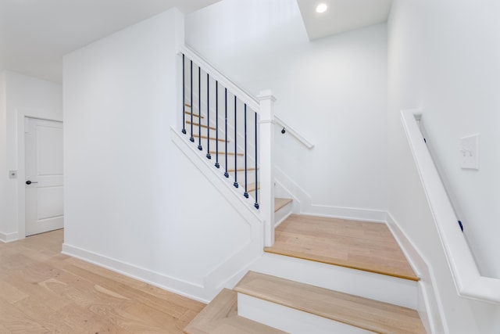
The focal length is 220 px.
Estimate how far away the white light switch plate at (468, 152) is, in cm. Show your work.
Opposite edges: (469, 135), (469, 169)
Physical span ≈ 12.2 cm
Apparent span = 169 - 135 = 34 px
Depth = focal length * physical span / apparent span = 220 * 12.2 / 34 = 78.9 cm
